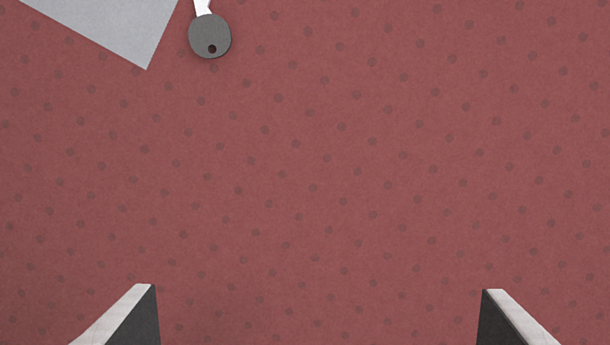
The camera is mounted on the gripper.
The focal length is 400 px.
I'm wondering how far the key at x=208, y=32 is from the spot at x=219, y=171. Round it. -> 6 centimetres
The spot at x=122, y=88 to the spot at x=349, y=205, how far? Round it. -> 12 centimetres
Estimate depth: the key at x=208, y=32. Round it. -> 18 centimetres
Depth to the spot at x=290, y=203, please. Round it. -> 20 centimetres
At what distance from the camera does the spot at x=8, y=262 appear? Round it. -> 20 centimetres
